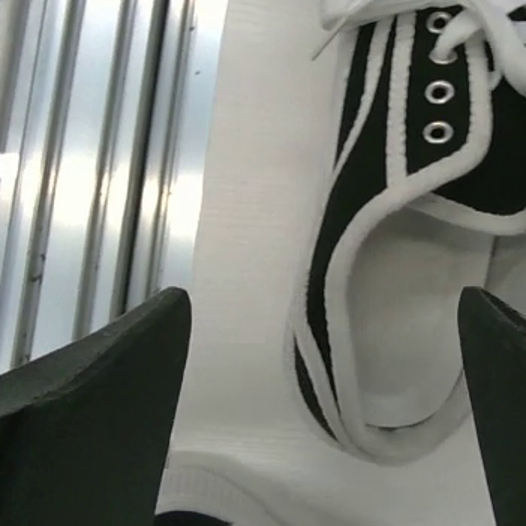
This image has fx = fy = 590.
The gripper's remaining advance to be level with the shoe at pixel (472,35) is 0.081 metres.
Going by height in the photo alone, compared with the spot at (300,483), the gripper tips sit higher.
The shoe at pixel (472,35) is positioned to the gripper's right.
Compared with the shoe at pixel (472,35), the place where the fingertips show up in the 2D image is lower.
